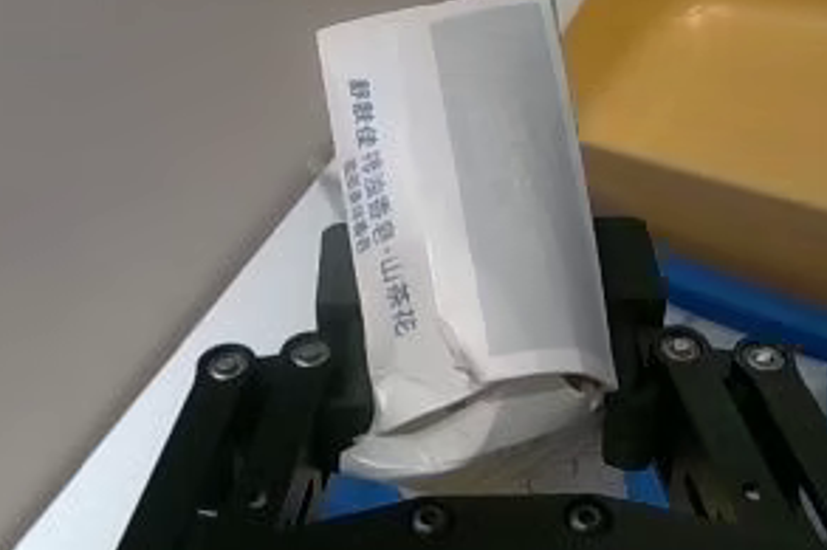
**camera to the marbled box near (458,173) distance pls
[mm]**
155 mm

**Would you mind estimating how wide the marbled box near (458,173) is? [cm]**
3 cm

